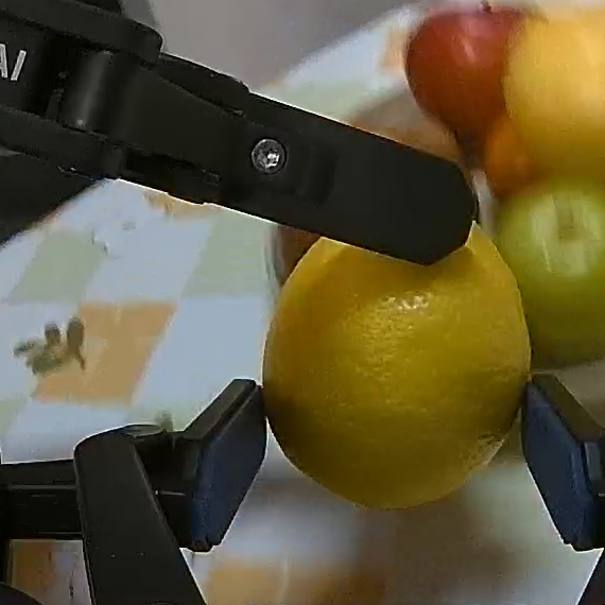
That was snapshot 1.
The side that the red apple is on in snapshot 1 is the right.
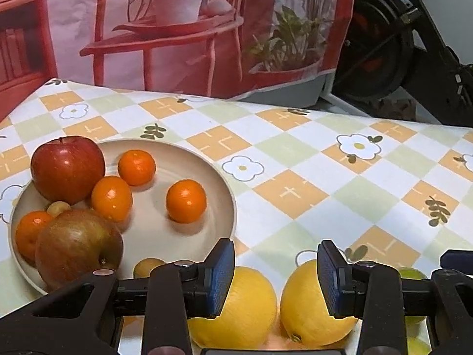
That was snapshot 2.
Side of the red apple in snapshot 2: left.
